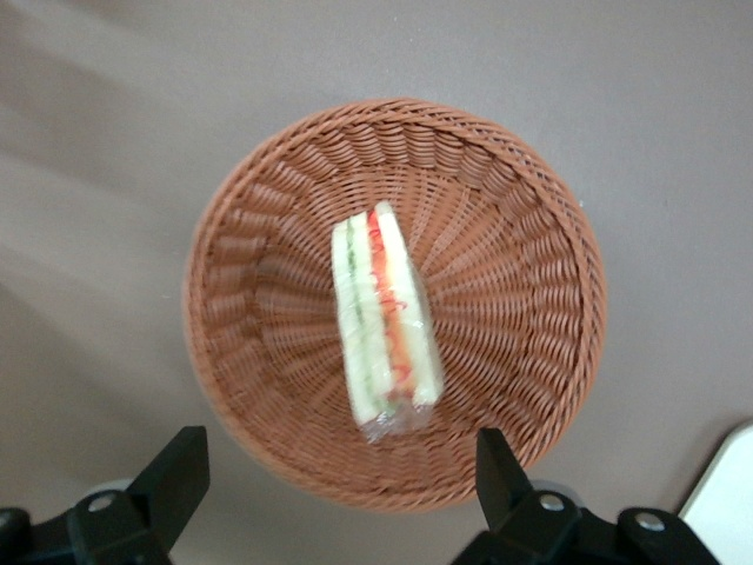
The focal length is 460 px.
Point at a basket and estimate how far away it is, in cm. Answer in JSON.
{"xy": [235, 236], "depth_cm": 33.5}
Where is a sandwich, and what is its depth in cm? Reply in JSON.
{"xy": [384, 324], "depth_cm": 27.2}
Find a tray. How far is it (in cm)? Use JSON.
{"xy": [726, 505], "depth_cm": 37.5}
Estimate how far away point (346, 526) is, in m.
0.409
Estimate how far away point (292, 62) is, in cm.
34.6
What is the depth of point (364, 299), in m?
0.283
